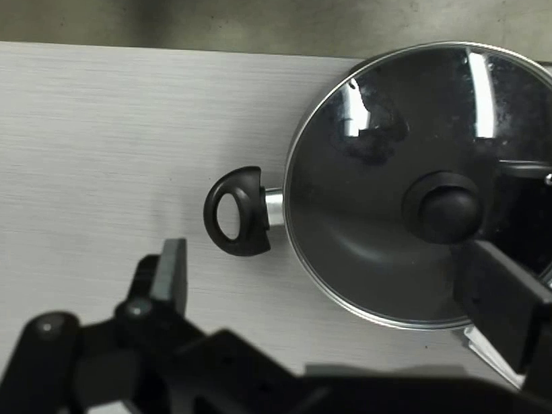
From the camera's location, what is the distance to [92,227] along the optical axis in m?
0.556

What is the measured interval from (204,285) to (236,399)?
1.650 feet

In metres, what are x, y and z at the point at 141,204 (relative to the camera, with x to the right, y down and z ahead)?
(-0.152, -0.002, 0.546)

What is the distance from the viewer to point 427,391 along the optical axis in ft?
0.320

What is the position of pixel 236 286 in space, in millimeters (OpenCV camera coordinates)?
(-47, 93, 575)

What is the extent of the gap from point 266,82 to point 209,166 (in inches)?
4.25

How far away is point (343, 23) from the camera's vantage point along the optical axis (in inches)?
52.42

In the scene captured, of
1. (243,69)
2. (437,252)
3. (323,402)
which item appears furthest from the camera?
(243,69)

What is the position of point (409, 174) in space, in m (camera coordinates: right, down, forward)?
(0.108, -0.027, 0.416)

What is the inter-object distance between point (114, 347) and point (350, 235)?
0.360 metres

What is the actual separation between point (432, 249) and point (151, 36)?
45.10 inches

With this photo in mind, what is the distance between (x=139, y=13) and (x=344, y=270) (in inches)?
45.11

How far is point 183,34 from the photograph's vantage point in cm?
135.1

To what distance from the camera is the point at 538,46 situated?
1.338m

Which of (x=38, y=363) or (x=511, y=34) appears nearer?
(x=38, y=363)

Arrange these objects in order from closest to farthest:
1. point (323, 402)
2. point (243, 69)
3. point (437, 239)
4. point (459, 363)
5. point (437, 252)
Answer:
point (323, 402) → point (437, 239) → point (437, 252) → point (243, 69) → point (459, 363)

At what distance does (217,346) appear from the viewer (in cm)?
9.6

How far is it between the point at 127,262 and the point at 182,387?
50.1 centimetres

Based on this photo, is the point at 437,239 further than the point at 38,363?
Yes

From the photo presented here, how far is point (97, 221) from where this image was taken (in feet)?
1.817

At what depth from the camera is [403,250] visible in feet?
1.498

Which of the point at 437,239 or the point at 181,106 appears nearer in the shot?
the point at 437,239

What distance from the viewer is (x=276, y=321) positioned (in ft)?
1.932
